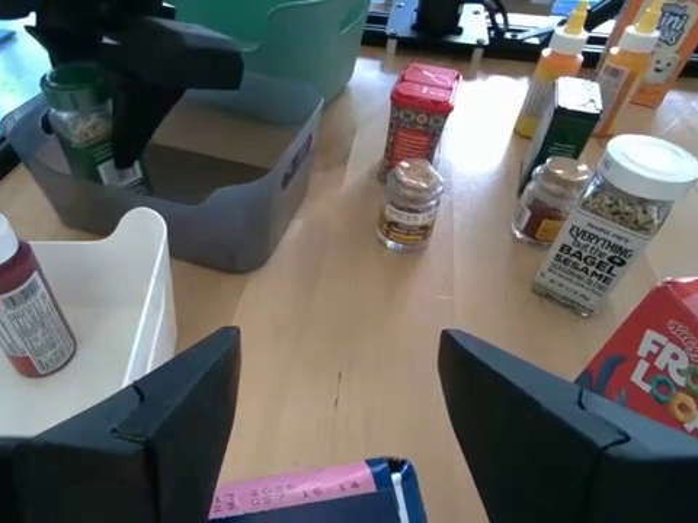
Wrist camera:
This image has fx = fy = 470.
(1) Do you know how far the fingertips are from the pink-and-blue box near (x=313, y=491) in millimetres? A rough figure will do. Answer in JSON.
Solution: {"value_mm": 34}
(2) Which way is the small red-capped bottle near (x=5, y=295) from the fingertips, left or right, and how far in millimetres? A rough figure will do. Answer in JSON. Positive means right.
Solution: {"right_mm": -148}
(3) How far must the jaws travel forward to reach the level of the small red-capped bottle near (x=5, y=295) in millimetres? A rough figure will do. Answer in JSON.
Solution: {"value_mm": 106}
